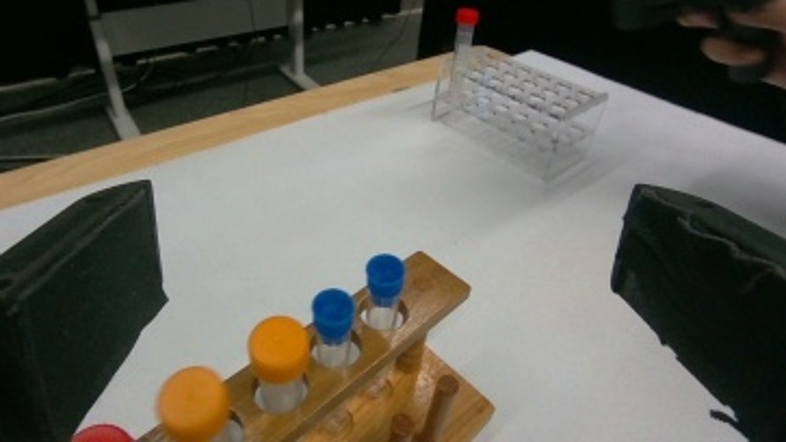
(1) If the camera may only move in a straight line, which of the orange-capped tube @ (280, 341) or the red cap @ (468, 14) is the shorter trip to bump?
Solution: the orange-capped tube
(2) If a tool sweeps the orange-capped tube @ (280, 341) leftward in the camera image, does the orange-capped tube @ (280, 341) get closer to the red cap @ (468, 14)?
Solution: no
(3) As a shutter curtain closes across the frame starting from the right, which is hidden last, the orange-capped tube @ (280, 341) or the red cap @ (468, 14)?
Solution: the orange-capped tube
(4) If the red cap @ (468, 14) and the orange-capped tube @ (280, 341) were towed in a line straight toward the camera, would the orange-capped tube @ (280, 341) be in front?
Solution: yes
